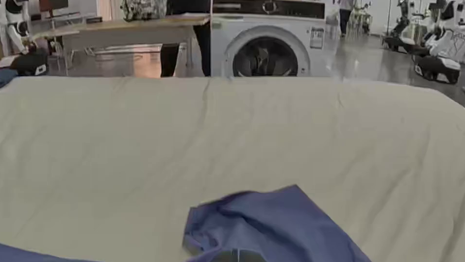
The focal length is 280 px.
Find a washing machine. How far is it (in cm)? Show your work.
Location: (261, 36)
Opposite edges: (211, 36), (327, 36)
Apparent span = 327 - 211 = 116 px
True span ≈ 59.9 cm
Depth = focal length × true span / apparent span = 280 × 59.9 / 116 = 144.6 cm
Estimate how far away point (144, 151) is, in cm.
46.9
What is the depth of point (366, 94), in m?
0.766
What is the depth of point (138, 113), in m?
0.619
